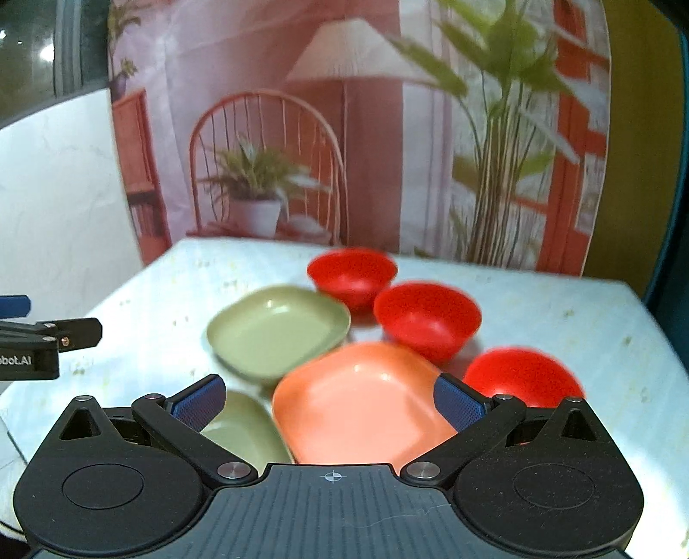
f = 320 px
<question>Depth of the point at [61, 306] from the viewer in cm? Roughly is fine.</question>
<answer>Roughly 89 cm</answer>
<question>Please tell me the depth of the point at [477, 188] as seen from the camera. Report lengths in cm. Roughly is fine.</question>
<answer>Roughly 52 cm</answer>
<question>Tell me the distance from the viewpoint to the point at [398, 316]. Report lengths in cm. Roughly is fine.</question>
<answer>Roughly 37 cm</answer>
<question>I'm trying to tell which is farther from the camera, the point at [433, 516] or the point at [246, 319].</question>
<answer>The point at [246, 319]</answer>
